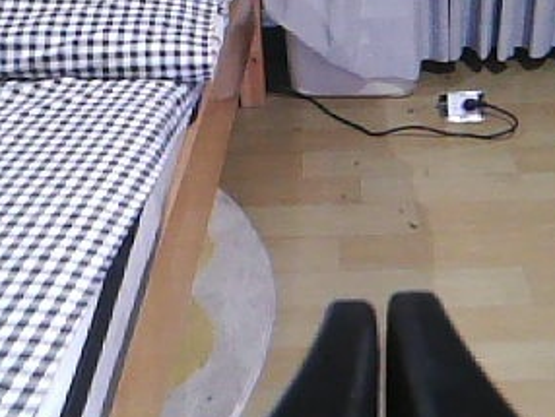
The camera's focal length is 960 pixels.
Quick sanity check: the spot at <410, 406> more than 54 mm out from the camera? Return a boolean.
true

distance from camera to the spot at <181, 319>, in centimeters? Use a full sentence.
The range from the camera to the spot at <181, 319> is 130.5 cm.

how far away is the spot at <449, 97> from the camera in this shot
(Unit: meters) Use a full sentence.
In this image, the depth of the spot at <449, 97> is roughly 2.424 m.

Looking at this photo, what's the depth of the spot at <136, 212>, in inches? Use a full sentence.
The spot at <136, 212> is at a depth of 44.1 in.

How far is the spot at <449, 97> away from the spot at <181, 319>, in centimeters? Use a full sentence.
The actual distance between the spot at <449, 97> and the spot at <181, 319> is close to 132.3 cm.

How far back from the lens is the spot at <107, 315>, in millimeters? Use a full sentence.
From the viewpoint of this photo, the spot at <107, 315> is 978 mm away.

